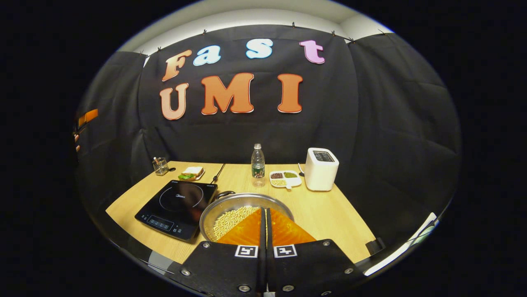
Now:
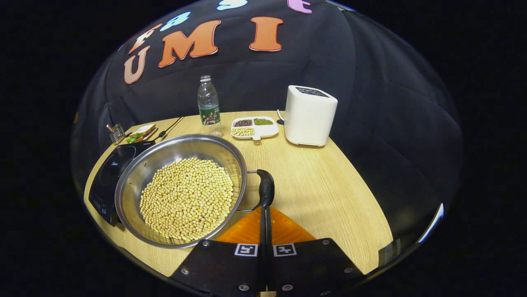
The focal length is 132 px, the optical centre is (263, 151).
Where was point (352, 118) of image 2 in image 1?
[356, 163]
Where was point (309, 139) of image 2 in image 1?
[321, 187]
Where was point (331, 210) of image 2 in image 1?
[332, 226]
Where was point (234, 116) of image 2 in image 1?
[268, 168]
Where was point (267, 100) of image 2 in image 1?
[291, 154]
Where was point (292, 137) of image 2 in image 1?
[311, 186]
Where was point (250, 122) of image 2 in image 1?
[281, 175]
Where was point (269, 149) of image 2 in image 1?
[296, 194]
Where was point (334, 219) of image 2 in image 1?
[334, 230]
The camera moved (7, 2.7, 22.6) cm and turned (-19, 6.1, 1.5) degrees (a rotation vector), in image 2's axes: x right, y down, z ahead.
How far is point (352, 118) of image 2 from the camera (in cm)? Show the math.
Same point in image 1: (356, 163)
Lens distortion: too large to triangulate
Estimated depth ≈ 62.0 cm
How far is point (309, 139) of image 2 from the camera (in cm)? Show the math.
Same point in image 1: (321, 187)
Lens distortion: too large to triangulate
Estimated depth ≈ 34.2 cm
